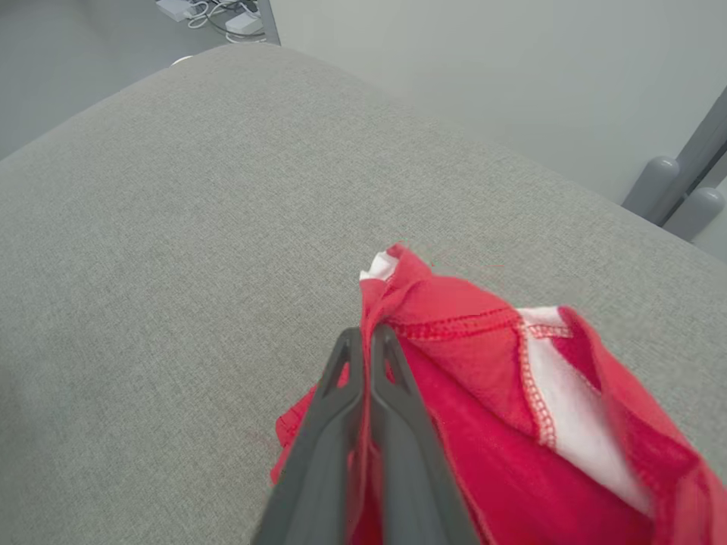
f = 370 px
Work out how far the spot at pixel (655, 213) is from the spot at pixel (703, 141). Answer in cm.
The real-world distance between the spot at pixel (655, 213) and the spot at pixel (703, 141) is approximately 10.9 centimetres.

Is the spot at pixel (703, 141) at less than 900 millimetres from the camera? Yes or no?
Yes

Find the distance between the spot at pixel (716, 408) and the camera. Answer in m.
The z-distance from the camera to the spot at pixel (716, 408) is 0.199 metres.

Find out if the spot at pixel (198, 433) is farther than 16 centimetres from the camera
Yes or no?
Yes

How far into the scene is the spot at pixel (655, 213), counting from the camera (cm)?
The spot at pixel (655, 213) has a depth from the camera of 54.3 centimetres.

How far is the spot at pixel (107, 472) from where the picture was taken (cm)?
The spot at pixel (107, 472) is at a depth of 20.5 centimetres.

